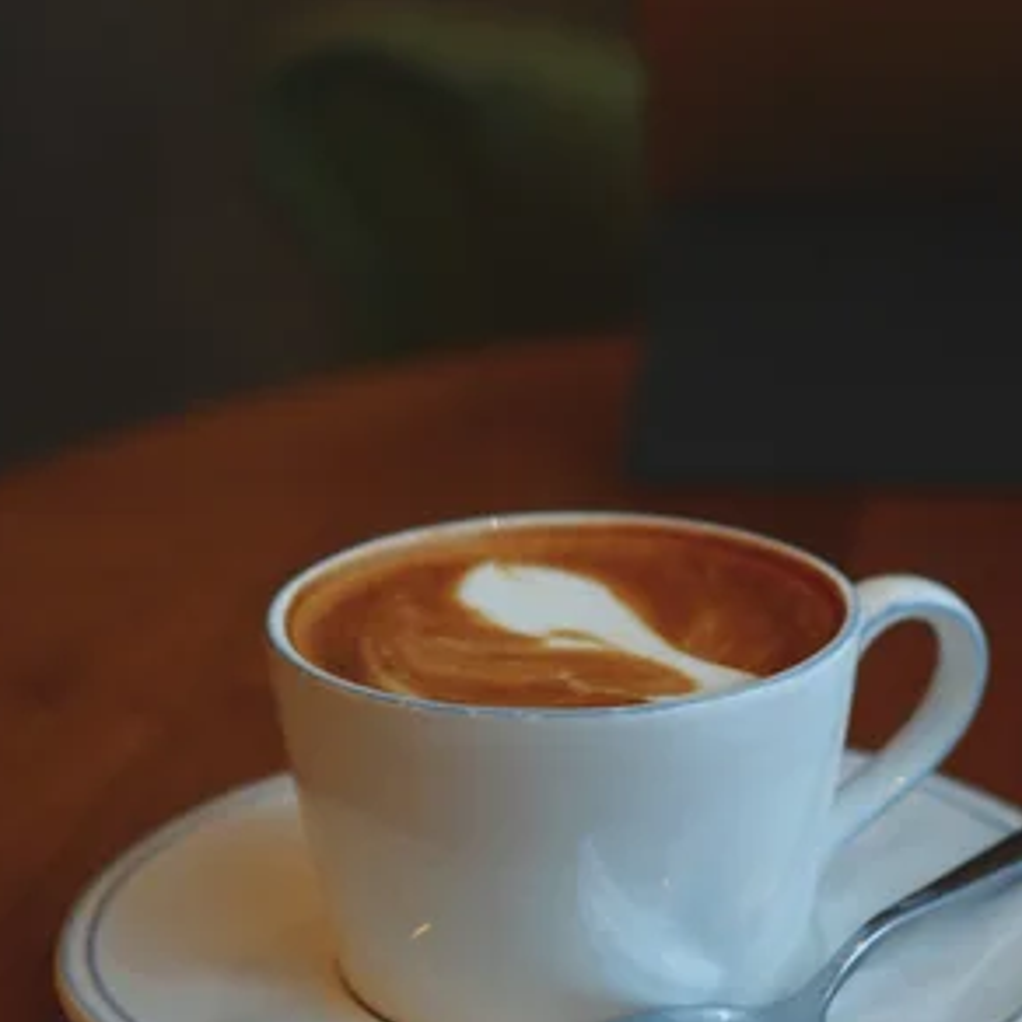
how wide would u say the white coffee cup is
9.7 cm
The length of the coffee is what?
8.6 cm
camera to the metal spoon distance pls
51.6 cm
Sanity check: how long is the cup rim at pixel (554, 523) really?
9.0 cm
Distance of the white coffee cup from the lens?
51.0 cm
